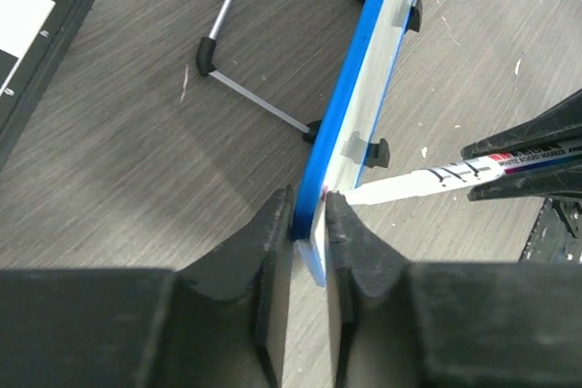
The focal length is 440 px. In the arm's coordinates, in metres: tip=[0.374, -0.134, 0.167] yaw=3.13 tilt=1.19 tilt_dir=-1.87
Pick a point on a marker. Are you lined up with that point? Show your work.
Marker: pixel (468, 173)
Spot straight below the gripper: (167, 220)
Offset right in the picture: about 0.063 m
Offset up in the picture: about 0.012 m
Picture right, in the arm's axes = (cos(yaw), sin(yaw)) = (cos(3.13), sin(3.13)) = (-1.000, 0.012)
Picture up, in the arm's axes = (-sin(yaw), cos(yaw)) = (-0.012, -1.000)
Move = offset right * picture right + offset up * picture up = 0.063 * (-1.000, 0.012) + 0.012 * (-0.012, -1.000) = (-0.063, -0.011) m
New position = tip + move = (0.374, -0.134) + (-0.063, -0.011) = (0.311, -0.145) m
Distance to move = sqrt((-0.063)^2 + (-0.011)^2) = 0.064 m
Lined up (within 0.02 m)? 0.064 >= 0.02, so no
